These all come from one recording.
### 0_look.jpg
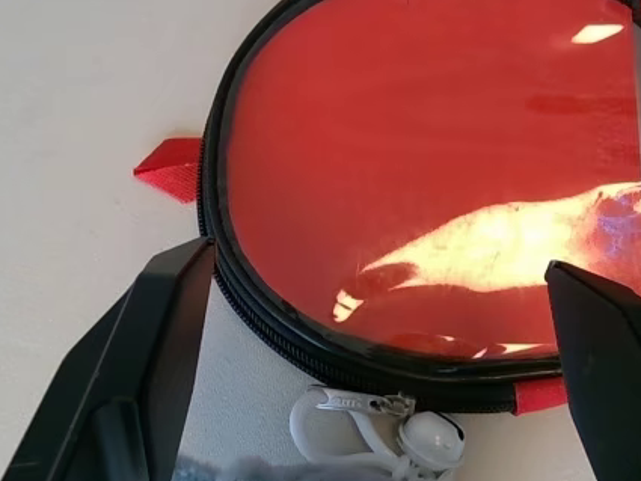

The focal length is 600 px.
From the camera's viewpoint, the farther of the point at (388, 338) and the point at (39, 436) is the point at (388, 338).
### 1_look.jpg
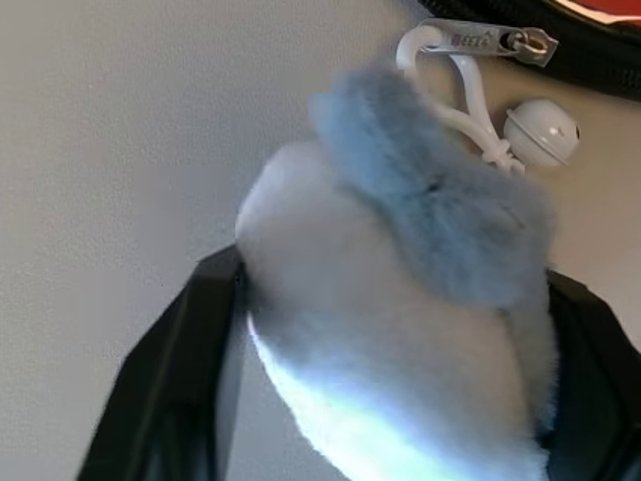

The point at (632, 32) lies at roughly 164 mm from the camera.
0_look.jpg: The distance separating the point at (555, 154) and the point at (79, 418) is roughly 190 mm.
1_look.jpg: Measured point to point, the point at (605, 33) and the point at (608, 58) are 7 mm apart.
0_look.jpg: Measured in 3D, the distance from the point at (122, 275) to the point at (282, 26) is 121 mm.
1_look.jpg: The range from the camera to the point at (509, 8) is 165 mm.
